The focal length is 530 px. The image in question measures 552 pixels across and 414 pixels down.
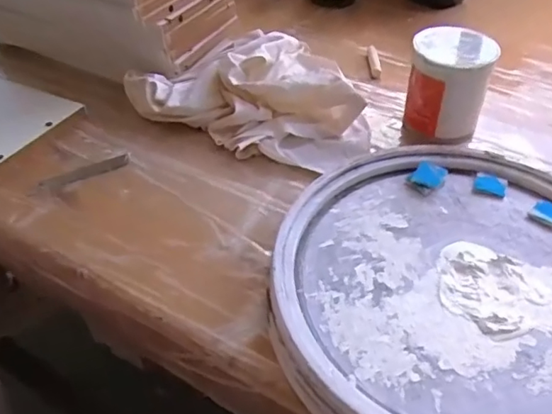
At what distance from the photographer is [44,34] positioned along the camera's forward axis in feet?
2.25

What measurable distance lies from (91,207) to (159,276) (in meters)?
0.11

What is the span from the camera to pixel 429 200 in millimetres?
467

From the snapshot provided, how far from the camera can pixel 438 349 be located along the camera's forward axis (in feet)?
1.17

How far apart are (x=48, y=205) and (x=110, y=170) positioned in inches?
2.70

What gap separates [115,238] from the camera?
0.46m

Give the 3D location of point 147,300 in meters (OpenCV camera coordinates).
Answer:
(-0.099, 0.072, 0.414)

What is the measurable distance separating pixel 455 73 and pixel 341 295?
0.869 feet

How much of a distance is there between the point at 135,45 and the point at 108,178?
0.568ft

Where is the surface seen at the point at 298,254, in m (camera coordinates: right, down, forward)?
(0.018, 0.038, 0.419)

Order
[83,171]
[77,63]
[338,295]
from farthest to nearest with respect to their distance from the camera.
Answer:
1. [77,63]
2. [83,171]
3. [338,295]

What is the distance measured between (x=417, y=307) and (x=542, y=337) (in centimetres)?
8.7

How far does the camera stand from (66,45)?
0.68 meters

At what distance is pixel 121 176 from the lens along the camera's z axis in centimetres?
52.8

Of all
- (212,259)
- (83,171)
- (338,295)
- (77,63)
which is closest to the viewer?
(338,295)

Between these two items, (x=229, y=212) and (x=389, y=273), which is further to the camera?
(x=229, y=212)

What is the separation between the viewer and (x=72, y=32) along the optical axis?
2.148 feet

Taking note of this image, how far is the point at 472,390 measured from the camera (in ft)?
1.10

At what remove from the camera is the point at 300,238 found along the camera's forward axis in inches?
16.86

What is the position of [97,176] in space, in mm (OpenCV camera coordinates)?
(-173, -30, 528)

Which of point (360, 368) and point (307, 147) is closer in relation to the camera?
point (360, 368)

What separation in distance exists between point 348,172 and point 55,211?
266 millimetres

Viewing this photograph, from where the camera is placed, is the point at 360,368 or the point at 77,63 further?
the point at 77,63
